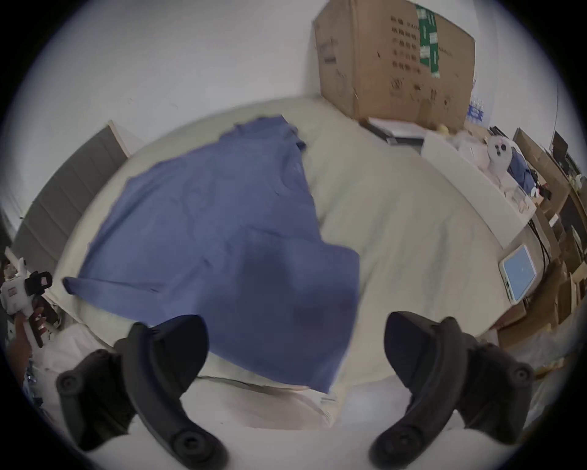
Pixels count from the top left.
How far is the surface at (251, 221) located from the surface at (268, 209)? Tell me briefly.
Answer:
Around 3 cm, point to point.
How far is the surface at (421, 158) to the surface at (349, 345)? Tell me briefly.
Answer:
My estimate is 41 cm.
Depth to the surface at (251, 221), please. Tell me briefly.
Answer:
Approximately 25 cm.
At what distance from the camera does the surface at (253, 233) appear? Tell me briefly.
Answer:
Roughly 24 cm from the viewpoint.
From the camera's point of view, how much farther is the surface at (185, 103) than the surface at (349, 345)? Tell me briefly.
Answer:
About 62 cm.
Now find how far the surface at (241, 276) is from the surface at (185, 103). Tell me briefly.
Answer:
approx 122 cm
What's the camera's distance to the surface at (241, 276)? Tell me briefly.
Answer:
About 21 cm.
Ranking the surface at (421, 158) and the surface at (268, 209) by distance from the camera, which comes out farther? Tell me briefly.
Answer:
I'd go with the surface at (421, 158).
